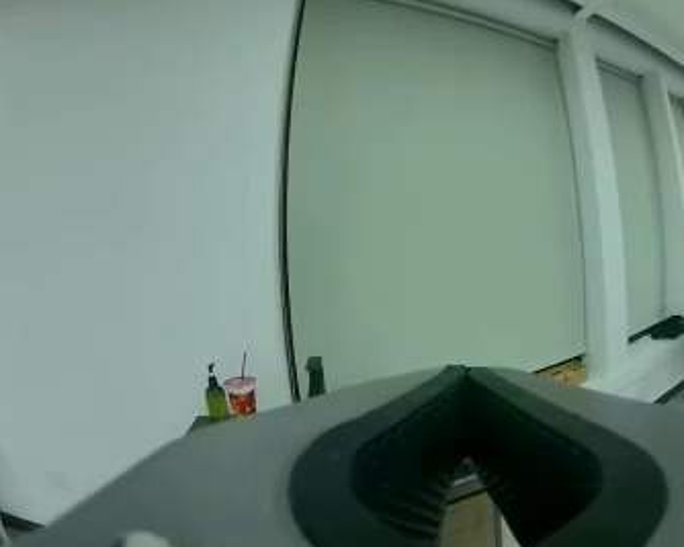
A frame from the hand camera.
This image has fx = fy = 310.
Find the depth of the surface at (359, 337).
~1.28m
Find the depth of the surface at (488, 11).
~1.15m
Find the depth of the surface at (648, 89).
~1.26m
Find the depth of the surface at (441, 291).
~1.30m
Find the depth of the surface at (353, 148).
~1.23m
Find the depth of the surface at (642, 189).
~1.35m
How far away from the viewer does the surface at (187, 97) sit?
~1.01m
